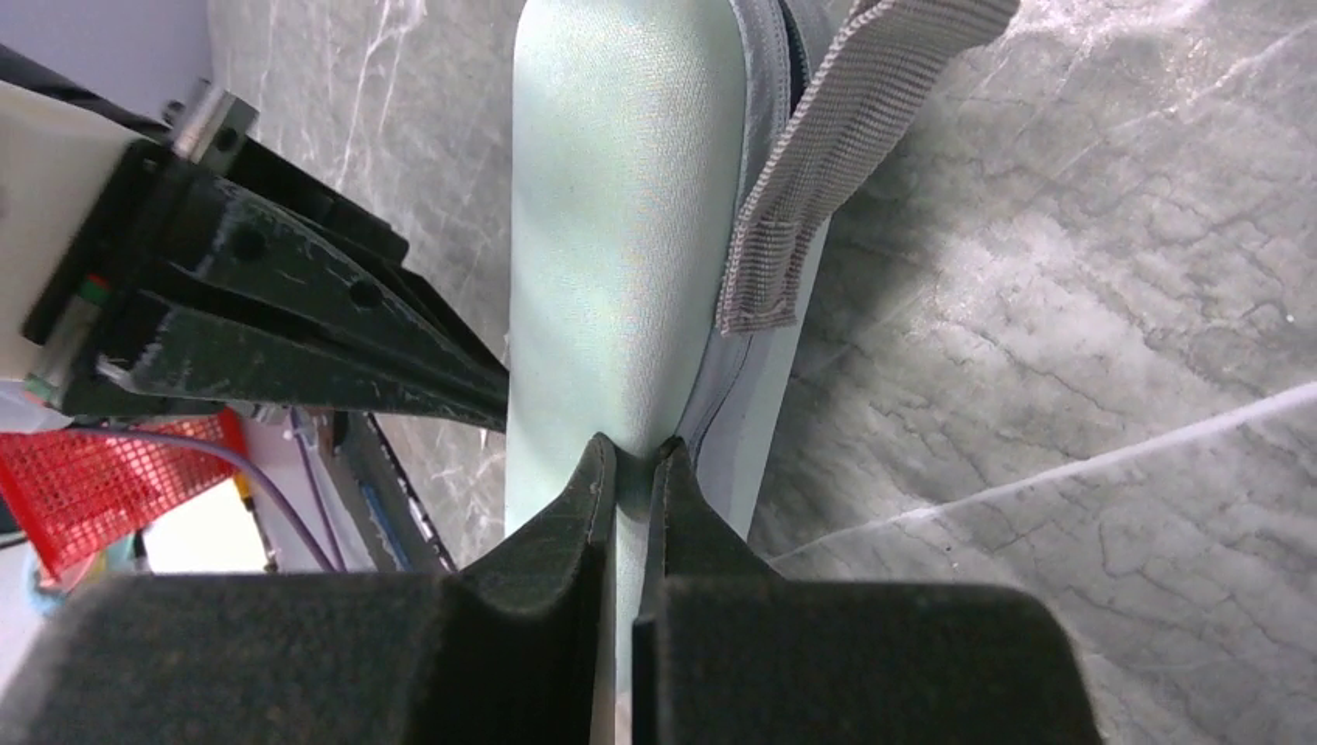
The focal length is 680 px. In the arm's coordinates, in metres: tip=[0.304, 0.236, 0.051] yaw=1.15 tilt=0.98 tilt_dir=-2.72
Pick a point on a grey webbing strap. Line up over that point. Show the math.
Grey webbing strap: pixel (898, 39)
Going straight down, the gripper lands at: (772, 410)
Offset right in the picture ≈ 0.055 m
Offset up in the picture ≈ 0.077 m
Picture right, in the arm's axes = (cos(yaw), sin(yaw)) = (cos(1.15), sin(1.15)) = (0.408, 0.913)
Picture up, in the arm's axes = (-sin(yaw), cos(yaw)) = (-0.913, 0.408)
Move = offset right * picture right + offset up * picture up = 0.055 * (0.408, 0.913) + 0.077 * (-0.913, 0.408) = (-0.048, 0.082) m
Target = tip + move = (0.304, 0.236) + (-0.048, 0.082) = (0.256, 0.318) m
Distance to move = sqrt((-0.048)^2 + 0.082^2) = 0.095 m
Lined up already (within 0.02 m)? 0.095 >= 0.02, so no
